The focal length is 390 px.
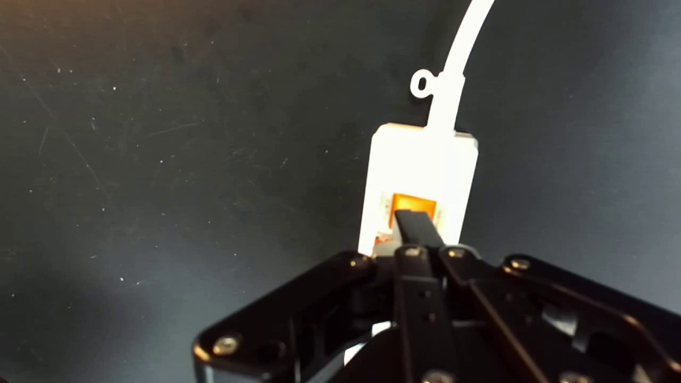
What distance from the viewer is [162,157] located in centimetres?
26.9

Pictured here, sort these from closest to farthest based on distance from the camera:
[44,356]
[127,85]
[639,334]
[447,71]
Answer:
[639,334], [447,71], [127,85], [44,356]

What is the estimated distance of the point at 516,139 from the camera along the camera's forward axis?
20.6cm

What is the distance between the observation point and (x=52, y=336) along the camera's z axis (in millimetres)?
363

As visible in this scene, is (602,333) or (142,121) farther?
(142,121)

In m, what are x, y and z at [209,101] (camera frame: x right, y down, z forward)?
(-0.084, -0.058, 0.247)

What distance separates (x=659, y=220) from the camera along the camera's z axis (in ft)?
0.660

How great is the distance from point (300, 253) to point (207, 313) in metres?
0.101

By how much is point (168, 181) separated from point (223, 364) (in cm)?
22.2

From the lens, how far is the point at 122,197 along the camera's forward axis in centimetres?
28.9

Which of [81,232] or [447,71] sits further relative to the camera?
[81,232]

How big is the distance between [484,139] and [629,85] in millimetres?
68

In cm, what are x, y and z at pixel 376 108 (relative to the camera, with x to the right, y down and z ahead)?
(1.9, -4.8, 22.1)

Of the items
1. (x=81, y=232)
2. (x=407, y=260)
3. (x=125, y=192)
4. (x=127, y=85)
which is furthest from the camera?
(x=81, y=232)

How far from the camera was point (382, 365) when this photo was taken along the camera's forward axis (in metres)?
0.082

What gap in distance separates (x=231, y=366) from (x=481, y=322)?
6.0cm

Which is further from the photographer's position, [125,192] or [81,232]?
[81,232]

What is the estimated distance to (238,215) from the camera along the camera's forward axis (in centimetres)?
26.8

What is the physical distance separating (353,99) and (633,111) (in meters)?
0.140

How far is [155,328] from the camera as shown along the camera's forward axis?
325 millimetres

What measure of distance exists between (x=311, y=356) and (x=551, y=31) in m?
0.183

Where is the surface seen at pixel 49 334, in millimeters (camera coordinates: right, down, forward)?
(-272, 131, 364)

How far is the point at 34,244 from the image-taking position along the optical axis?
1.085ft
